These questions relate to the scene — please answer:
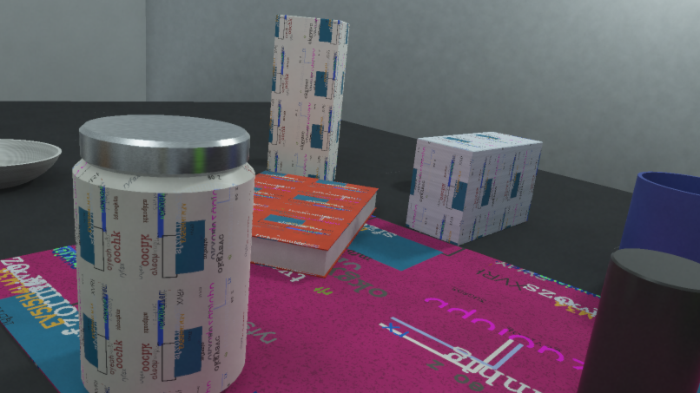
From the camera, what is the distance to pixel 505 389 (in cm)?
28.9

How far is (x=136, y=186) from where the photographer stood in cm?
20.8

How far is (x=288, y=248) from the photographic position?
0.405 meters

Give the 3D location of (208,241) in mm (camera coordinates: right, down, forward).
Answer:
(-61, 19, 224)

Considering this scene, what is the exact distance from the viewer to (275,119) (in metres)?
0.626

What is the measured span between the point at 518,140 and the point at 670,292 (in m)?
0.356

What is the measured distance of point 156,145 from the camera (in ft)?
0.678

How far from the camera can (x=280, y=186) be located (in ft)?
1.815

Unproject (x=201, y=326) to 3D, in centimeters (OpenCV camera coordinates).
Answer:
(-6.7, 5.9, 23.4)

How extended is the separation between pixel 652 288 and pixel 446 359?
0.121 metres

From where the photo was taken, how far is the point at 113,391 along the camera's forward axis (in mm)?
235

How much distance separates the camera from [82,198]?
0.714 ft

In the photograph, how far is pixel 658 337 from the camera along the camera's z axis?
243 millimetres

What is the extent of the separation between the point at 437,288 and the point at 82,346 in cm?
25.2

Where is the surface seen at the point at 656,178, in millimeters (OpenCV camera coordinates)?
(269, -16, 459)

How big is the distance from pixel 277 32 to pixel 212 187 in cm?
42.3

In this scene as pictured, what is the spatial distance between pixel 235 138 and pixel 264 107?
117.2 cm

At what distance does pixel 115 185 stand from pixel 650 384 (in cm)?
25.7
